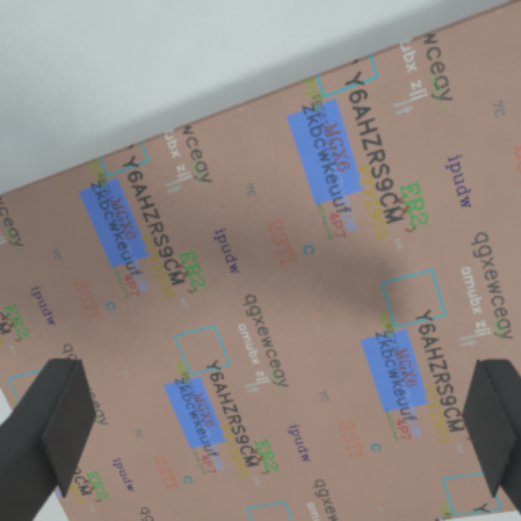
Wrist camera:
From the wrist camera view, how far is the book @ x=329, y=278 from the fingertips, in cm? Answer: 4.1cm
Please estimate how far the surface at x=144, y=122 lies ahead of the gripper tips along its pointing axis. Answer in cm. Answer: 7.1cm
How far forward along the approach axis does the surface at x=132, y=54 sit relative to the gripper's fingertips, in cm? Answer: 7.6cm
The gripper needs to line up with the surface at x=144, y=122; what side-to-side move does that take, in cm? Answer: Left 4.1cm
With respect to the gripper, is the surface at x=132, y=54 located on the left or on the right? Answer: Left
